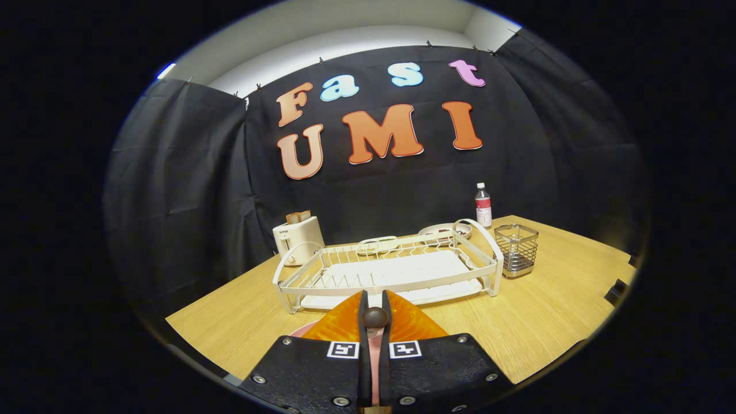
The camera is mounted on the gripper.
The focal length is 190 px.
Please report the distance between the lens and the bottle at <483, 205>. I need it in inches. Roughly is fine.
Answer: 24 inches.
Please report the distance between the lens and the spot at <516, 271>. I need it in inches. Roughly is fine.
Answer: 11 inches.
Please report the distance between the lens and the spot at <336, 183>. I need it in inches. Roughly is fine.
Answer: 34 inches.
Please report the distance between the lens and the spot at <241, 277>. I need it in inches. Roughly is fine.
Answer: 20 inches.
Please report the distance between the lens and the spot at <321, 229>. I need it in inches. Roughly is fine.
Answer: 36 inches.
